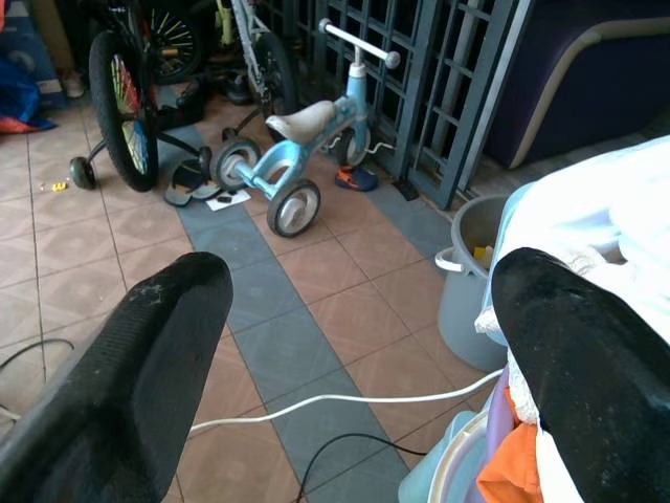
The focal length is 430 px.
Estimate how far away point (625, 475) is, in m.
0.06
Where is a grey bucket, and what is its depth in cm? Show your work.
Location: (477, 219)
Opposite edges: (471, 201), (471, 365)
Apparent size = 365 - 201 = 164 px
Real size ≈ 36.2 cm
Distance from the camera = focal length * real size / apparent size = 430 * 36.2 / 164 = 94.9 cm
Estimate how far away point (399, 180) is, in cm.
135.9
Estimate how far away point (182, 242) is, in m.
1.16
